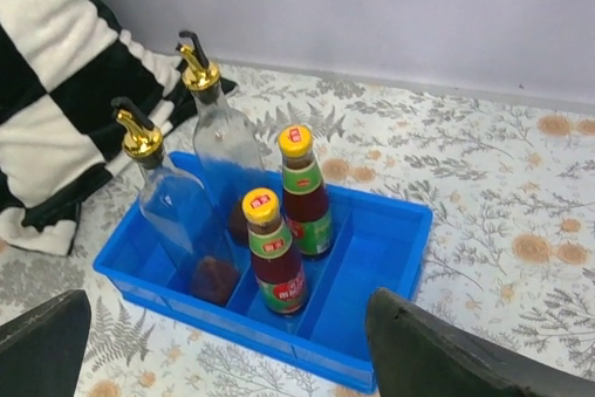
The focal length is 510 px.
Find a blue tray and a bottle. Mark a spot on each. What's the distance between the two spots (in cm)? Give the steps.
Blue tray: at (296, 346), depth ≈ 48.9 cm
Bottle: at (176, 205), depth ≈ 48.0 cm
Difference in the image plane ≈ 17.8 cm
Depth difference = 48.9 − 48.0 = 0.9 cm
Straight-line distance = √(difference in the image plane² + depth difference²) = √(17.8² + 0.9²) = 17.8 cm
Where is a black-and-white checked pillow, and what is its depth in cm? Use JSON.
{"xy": [20, 18], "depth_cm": 67.3}
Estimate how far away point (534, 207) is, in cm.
60.6
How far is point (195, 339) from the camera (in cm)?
61.3
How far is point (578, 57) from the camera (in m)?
0.64
